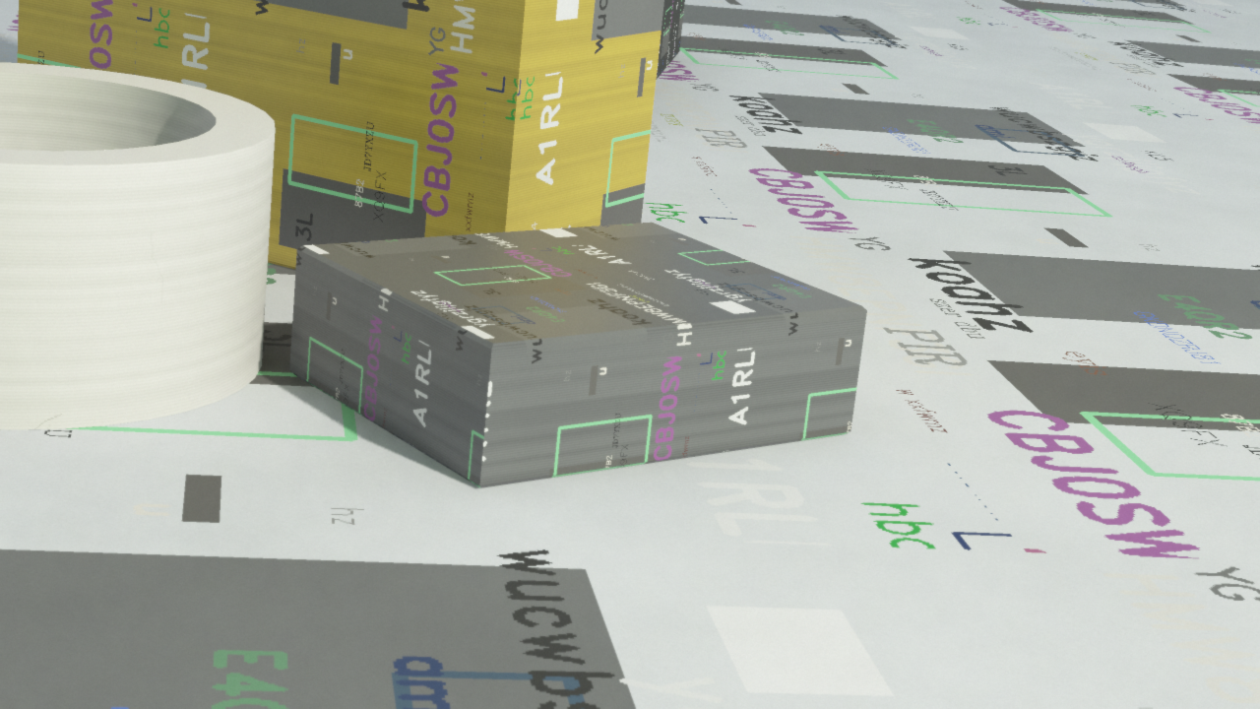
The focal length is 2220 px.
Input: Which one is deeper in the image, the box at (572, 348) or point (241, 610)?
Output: box at (572, 348)
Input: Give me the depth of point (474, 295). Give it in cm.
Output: 41.0
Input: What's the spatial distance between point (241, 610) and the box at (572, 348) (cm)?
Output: 8.8
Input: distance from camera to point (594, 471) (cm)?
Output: 40.3
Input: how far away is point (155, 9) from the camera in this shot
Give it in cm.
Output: 52.3
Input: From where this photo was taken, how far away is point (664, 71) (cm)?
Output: 85.8
